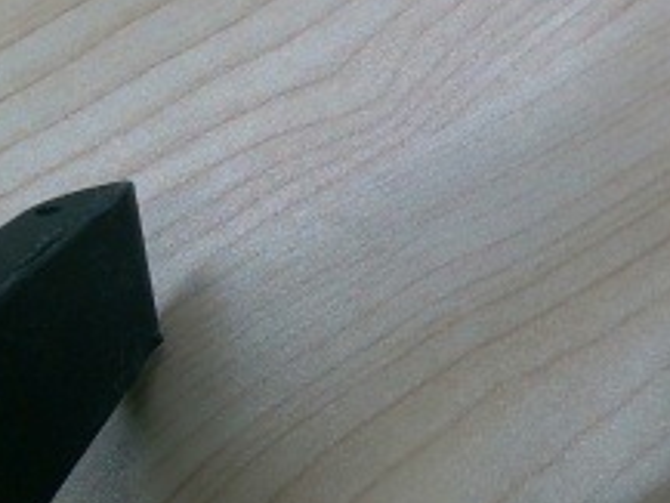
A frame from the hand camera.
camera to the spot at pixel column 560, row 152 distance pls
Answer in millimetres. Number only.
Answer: 104
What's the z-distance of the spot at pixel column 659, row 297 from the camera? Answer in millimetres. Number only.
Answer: 94
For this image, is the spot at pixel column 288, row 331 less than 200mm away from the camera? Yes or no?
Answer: Yes
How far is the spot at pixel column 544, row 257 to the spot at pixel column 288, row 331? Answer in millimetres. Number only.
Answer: 40
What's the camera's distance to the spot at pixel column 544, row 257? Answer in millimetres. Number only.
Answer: 99
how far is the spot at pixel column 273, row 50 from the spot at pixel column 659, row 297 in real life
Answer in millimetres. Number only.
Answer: 76
